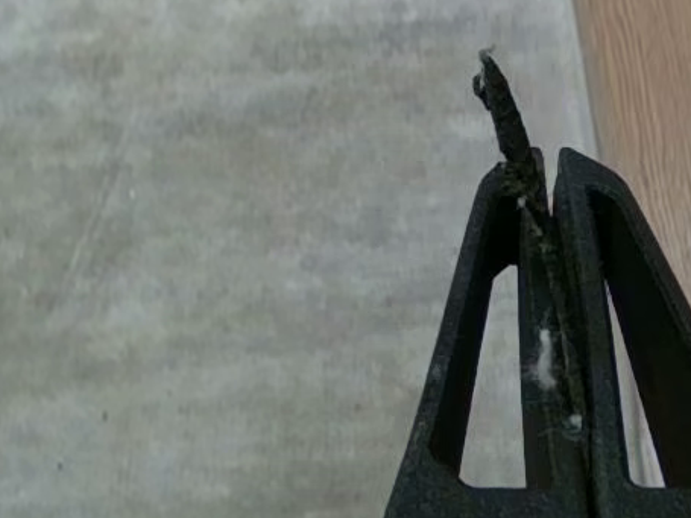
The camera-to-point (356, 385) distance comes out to 0.800 m.
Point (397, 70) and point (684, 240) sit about 0.322 m from each other.
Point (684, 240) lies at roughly 0.827 m from the camera.
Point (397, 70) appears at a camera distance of 0.959 m.
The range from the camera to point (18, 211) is 0.939 m.
